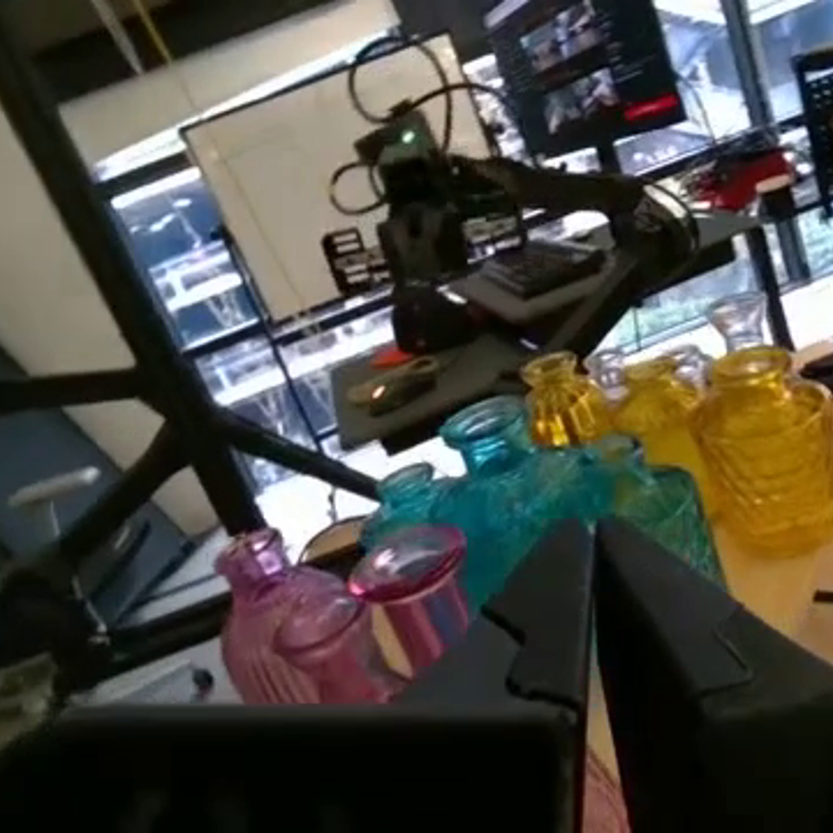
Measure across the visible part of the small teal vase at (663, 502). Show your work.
Real size ~ 6.5 cm
Edge pixels: (588, 451), (711, 534)
Apparent size = sqrt((711 - 588)**2 + (534 - 451)**2) = 148 px
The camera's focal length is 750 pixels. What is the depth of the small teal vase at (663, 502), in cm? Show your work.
Distance = focal length * real size / apparent size = 750 * 6.5 / 148 = 32.9 cm
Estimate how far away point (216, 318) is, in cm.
355.6
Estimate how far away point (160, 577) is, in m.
3.54
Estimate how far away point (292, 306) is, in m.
3.40
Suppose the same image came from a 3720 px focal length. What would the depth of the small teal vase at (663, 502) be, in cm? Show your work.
Distance = focal length * real size / apparent size = 3720 * 6.5 / 148 = 163.4 cm
